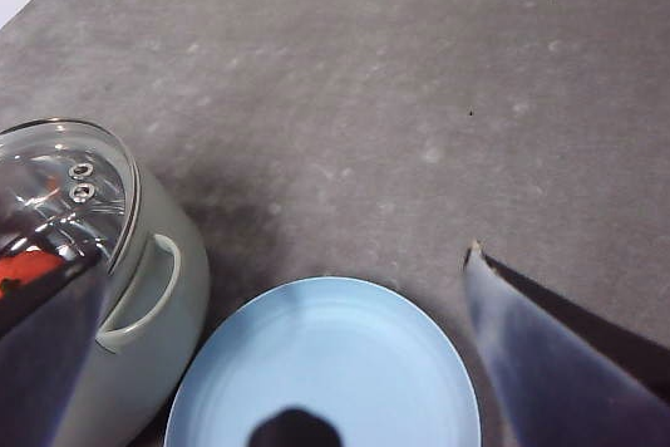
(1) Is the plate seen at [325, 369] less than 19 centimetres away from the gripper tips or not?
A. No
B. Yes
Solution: A. No
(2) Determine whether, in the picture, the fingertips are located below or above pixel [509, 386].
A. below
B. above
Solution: B. above
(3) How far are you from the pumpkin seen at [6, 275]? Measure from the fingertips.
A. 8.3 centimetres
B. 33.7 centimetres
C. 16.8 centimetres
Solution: B. 33.7 centimetres
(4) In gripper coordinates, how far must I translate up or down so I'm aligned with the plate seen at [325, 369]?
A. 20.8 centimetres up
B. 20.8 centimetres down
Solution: B. 20.8 centimetres down
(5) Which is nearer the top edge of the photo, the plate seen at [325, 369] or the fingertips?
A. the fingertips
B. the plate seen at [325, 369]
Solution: A. the fingertips
